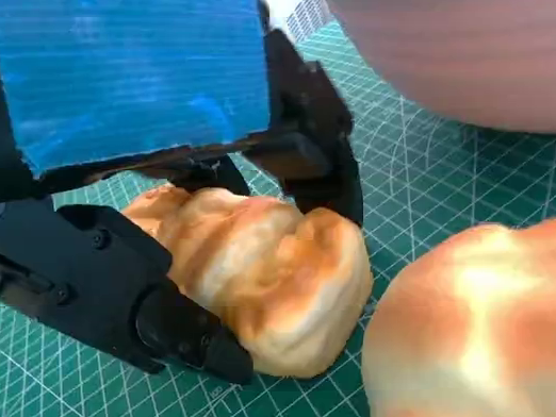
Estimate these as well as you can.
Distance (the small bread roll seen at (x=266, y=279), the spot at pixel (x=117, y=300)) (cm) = 5
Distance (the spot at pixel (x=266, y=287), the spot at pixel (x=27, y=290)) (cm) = 7
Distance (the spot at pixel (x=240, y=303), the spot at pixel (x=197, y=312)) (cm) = 3
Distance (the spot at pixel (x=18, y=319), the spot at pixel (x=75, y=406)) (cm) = 9
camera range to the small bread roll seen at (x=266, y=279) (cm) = 13
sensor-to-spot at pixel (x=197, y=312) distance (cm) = 10
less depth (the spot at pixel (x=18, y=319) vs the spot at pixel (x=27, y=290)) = spot at pixel (x=27, y=290)
